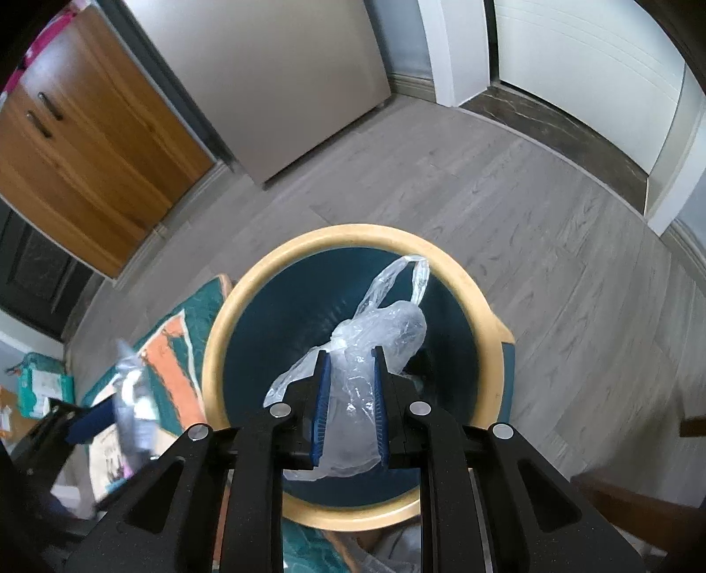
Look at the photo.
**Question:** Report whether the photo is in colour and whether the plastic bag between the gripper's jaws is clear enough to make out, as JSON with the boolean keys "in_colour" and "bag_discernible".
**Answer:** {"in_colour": true, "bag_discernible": true}

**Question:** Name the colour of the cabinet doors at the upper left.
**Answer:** Brown

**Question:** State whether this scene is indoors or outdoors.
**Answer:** Indoors

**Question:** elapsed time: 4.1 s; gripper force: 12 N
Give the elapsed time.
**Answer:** 4.1 s

**Question:** From the camera's point of view, is the point at (466, 83) or the grey wood floor near (508, 212) farther away?
**Answer:** The point at (466, 83).

